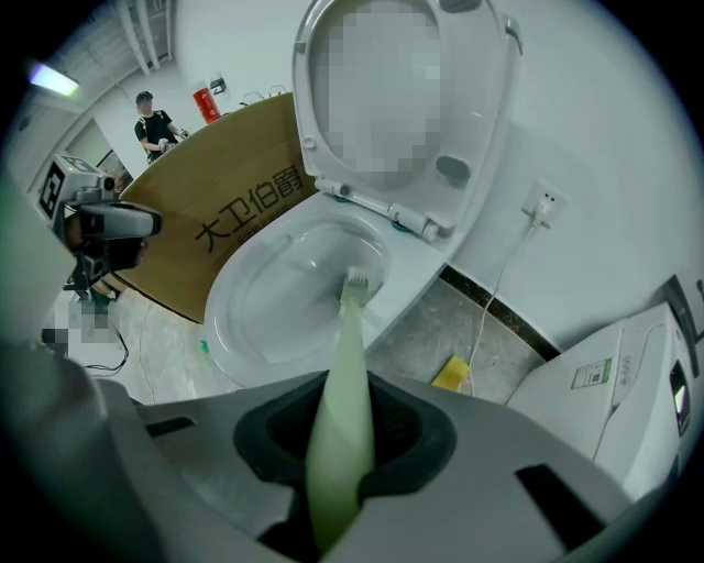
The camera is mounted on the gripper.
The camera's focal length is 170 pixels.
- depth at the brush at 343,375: 9.3 centimetres
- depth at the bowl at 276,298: 39.7 centimetres
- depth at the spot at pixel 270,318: 37.0 centimetres
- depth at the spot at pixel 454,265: 56.3 centimetres
